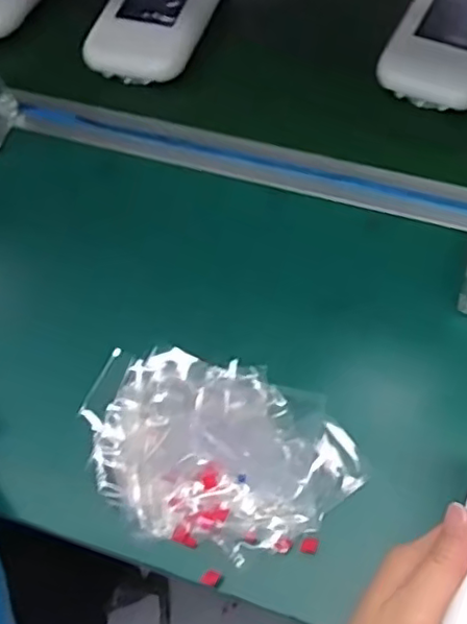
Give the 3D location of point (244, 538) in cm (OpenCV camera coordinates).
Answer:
(0.9, 14.4, 40.0)

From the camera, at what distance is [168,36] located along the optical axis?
603 mm

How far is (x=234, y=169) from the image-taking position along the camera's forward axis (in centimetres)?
54.9

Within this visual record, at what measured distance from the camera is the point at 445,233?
0.466 meters

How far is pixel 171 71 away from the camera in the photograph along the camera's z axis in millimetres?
611

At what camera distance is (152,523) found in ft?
1.363

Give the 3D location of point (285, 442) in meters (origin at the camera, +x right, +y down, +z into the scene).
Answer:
(0.036, 0.086, 0.412)

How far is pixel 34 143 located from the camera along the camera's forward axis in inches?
24.11

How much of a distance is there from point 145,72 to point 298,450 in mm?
381

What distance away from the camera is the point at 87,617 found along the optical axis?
625 mm

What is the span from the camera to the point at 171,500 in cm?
41.7

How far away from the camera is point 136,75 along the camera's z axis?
0.608 meters

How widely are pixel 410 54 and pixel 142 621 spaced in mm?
982

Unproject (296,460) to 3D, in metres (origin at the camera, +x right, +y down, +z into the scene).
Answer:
(0.043, 0.096, 0.406)
